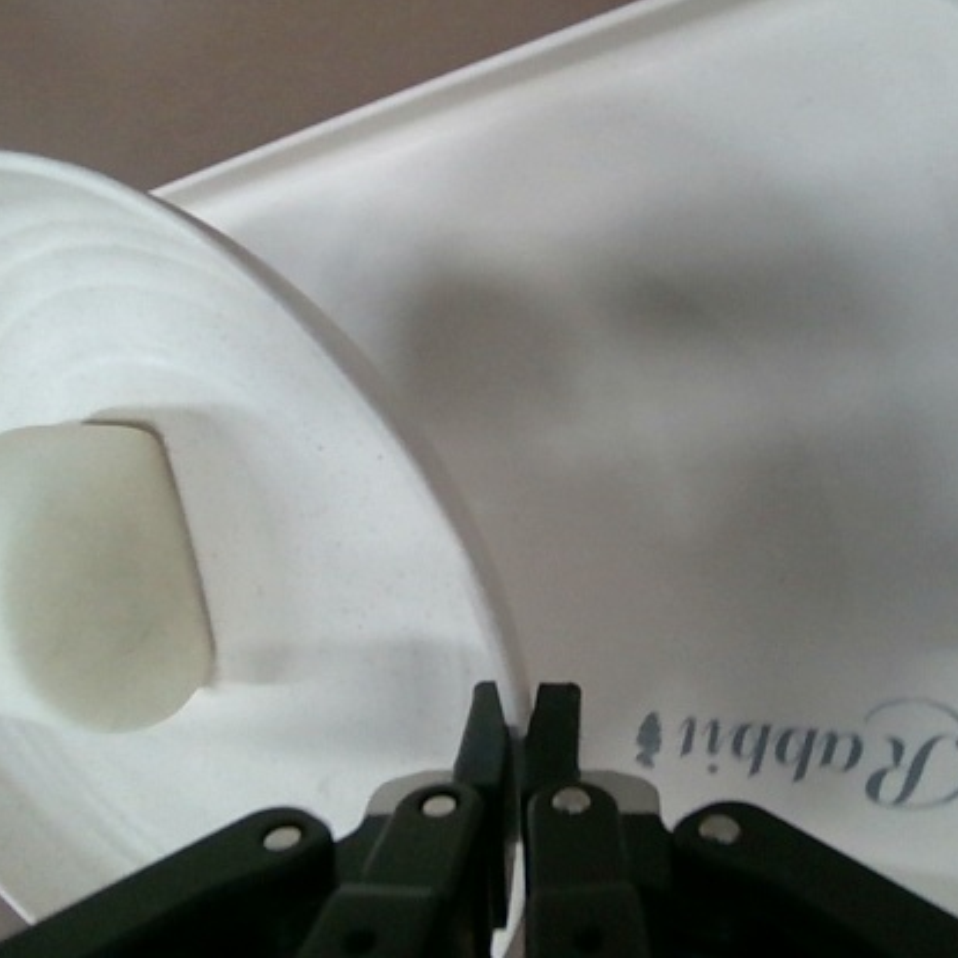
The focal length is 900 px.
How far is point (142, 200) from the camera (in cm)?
14.3
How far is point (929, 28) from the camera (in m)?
0.17
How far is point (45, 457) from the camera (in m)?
0.17
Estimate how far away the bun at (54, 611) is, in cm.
17.2
